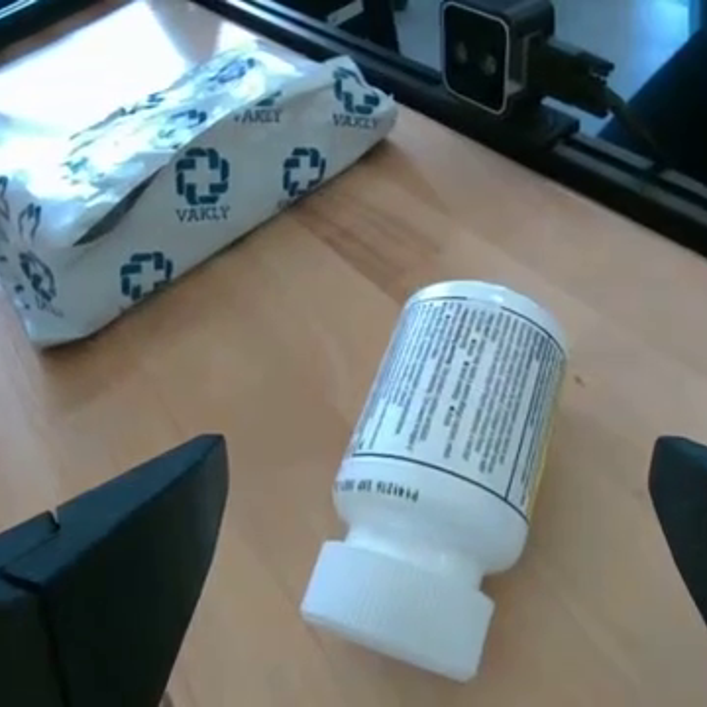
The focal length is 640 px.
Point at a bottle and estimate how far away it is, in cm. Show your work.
Position in the image: (452, 468)
Endpoints: (353, 436), (533, 504)
Size in the image = √((533 − 353)² + (504 − 436)²) = 192 px
Real size ≈ 4.7 cm
Depth = focal length × real size / size in the image = 640 × 4.7 / 192 = 15.7 cm
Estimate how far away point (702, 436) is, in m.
0.194
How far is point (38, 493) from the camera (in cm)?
23.1
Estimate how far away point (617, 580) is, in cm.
17.3
